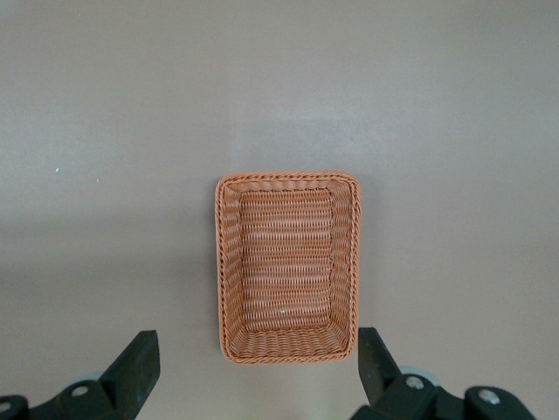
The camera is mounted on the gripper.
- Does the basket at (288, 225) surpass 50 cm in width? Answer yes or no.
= no
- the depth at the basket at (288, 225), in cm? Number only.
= 62.7
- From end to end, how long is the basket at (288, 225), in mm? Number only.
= 336
